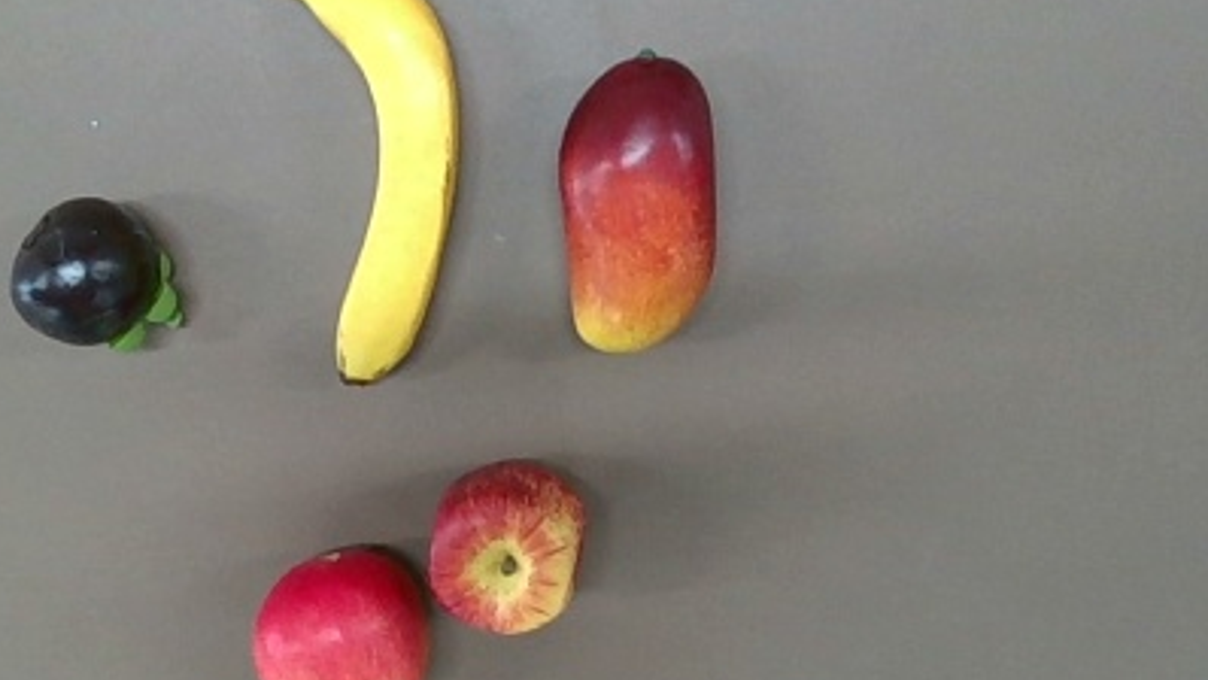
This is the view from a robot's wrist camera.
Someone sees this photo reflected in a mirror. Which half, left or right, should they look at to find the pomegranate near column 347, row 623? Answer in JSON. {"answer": "right"}
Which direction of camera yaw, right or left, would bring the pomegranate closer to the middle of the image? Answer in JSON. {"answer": "left"}
